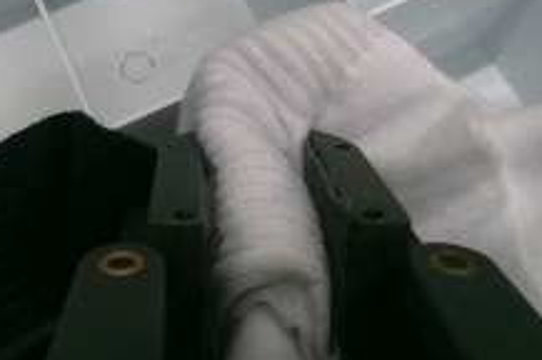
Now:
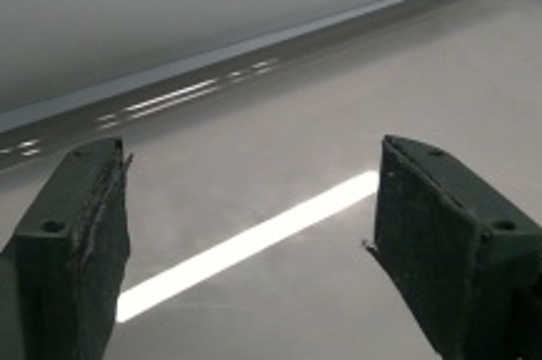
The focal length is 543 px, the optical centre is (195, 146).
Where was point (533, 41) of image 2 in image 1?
out of view
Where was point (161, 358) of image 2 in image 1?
out of view
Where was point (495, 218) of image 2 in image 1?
on the gripper
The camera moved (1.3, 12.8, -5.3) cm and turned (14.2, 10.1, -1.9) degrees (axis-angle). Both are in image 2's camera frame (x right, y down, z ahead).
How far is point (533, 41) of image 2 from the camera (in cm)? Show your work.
In image 1: out of view, so can't triangulate
Depth by eye ≈ 21.2 cm
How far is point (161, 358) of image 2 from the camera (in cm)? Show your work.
In image 1: out of view, so can't triangulate
Depth by eye ≈ 12.4 cm
